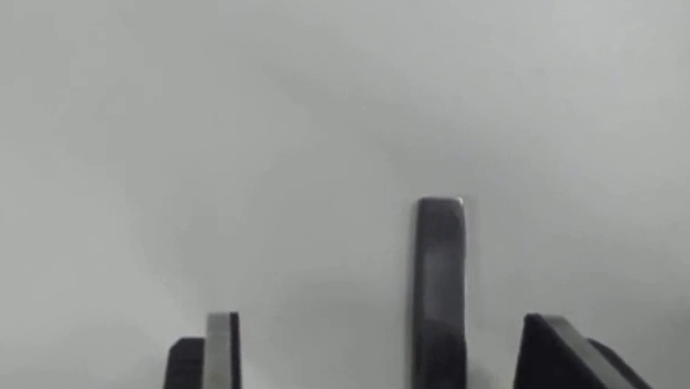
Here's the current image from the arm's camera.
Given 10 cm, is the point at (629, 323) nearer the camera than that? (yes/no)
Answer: no
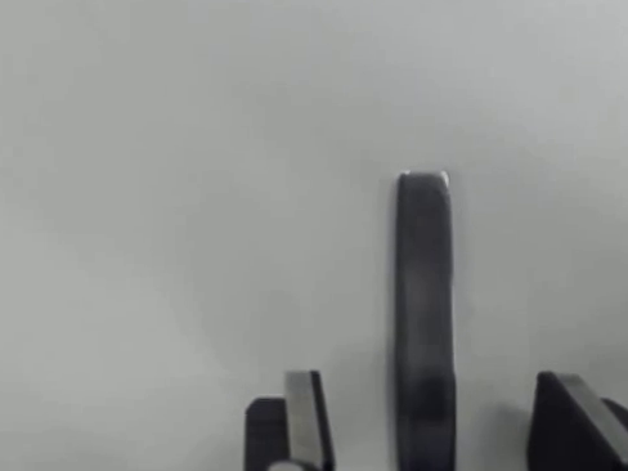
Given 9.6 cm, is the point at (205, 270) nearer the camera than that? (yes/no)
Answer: no
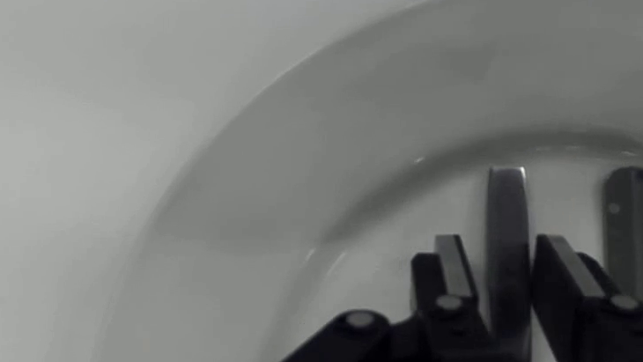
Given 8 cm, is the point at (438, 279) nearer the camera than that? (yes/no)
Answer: no
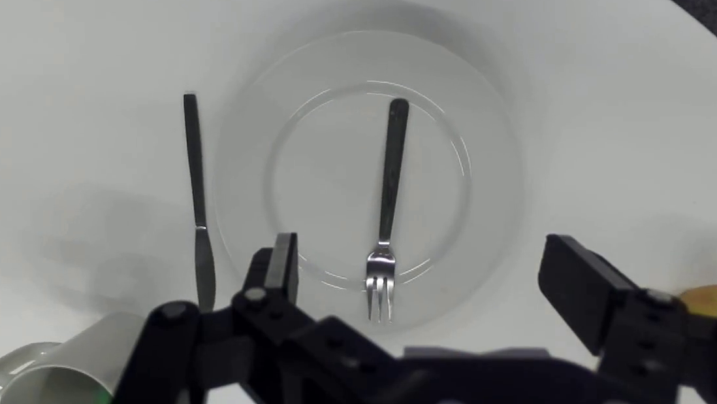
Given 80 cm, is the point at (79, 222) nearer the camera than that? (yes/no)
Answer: yes
